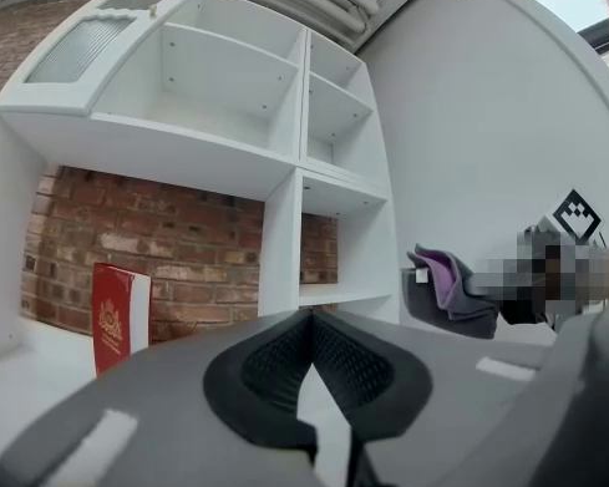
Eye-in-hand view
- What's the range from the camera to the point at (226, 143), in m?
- About 0.289 m
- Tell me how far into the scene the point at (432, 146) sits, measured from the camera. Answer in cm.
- About 67.4 cm
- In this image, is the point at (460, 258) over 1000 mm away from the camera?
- No
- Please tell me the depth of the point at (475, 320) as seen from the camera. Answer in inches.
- About 7.0 in
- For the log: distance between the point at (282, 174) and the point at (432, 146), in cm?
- About 74.5 cm
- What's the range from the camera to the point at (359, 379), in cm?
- About 7.3 cm
